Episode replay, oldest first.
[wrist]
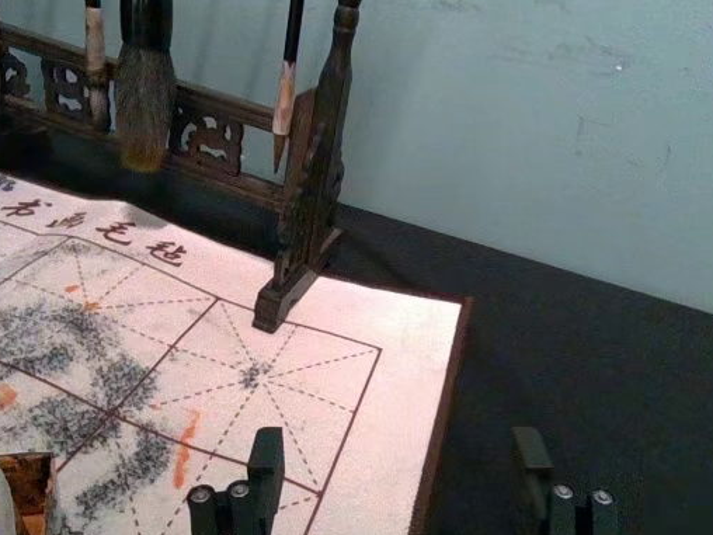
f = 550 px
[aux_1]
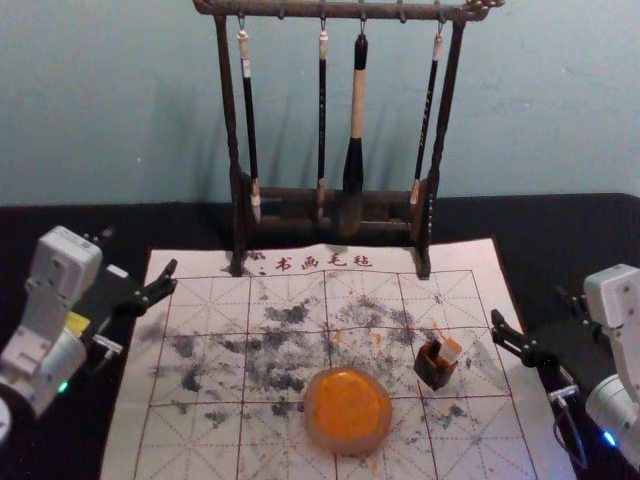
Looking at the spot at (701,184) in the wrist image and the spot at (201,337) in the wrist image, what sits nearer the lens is the spot at (201,337) in the wrist image.
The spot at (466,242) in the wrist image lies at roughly 432 mm from the camera.
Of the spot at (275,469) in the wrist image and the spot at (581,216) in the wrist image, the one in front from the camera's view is the spot at (275,469) in the wrist image.
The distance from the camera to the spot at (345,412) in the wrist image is 272 mm.
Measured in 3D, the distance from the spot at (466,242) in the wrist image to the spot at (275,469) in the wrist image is 315 mm.
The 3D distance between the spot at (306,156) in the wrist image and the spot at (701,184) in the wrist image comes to 279 mm.
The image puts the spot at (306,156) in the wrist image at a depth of 291 mm.
